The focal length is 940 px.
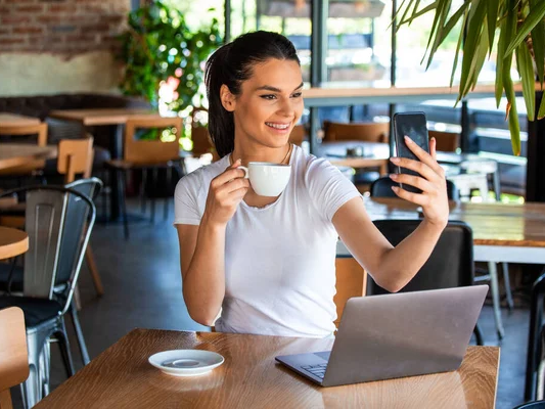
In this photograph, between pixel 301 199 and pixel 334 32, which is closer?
pixel 301 199

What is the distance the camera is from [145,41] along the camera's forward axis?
876 cm

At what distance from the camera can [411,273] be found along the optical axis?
198 cm

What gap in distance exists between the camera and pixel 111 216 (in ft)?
25.5

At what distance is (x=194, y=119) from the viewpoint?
327 inches

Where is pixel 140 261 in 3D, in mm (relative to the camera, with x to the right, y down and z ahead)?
(-876, 377, 6274)

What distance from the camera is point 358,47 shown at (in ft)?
19.4

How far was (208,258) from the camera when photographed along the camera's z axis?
6.68ft

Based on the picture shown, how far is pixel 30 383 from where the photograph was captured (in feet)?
9.49

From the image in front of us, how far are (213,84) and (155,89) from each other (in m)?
6.58

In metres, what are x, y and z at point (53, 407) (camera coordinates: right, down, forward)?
(-0.36, 0.33, 1.54)

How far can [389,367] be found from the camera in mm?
1648

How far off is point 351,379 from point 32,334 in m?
1.70

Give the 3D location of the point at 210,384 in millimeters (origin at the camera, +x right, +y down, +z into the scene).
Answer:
(-108, 312, 1632)

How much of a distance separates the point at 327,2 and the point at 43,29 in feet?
14.3

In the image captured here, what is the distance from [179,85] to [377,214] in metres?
5.34

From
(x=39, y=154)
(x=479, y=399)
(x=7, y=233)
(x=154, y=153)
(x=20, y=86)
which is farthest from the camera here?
(x=20, y=86)

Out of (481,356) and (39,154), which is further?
(39,154)

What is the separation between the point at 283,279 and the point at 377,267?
23 cm

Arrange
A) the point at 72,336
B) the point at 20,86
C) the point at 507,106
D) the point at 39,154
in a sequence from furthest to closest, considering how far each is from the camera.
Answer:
the point at 20,86 → the point at 39,154 → the point at 72,336 → the point at 507,106

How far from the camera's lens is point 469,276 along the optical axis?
9.99 feet

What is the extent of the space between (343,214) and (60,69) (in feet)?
24.5

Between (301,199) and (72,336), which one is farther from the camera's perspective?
(72,336)
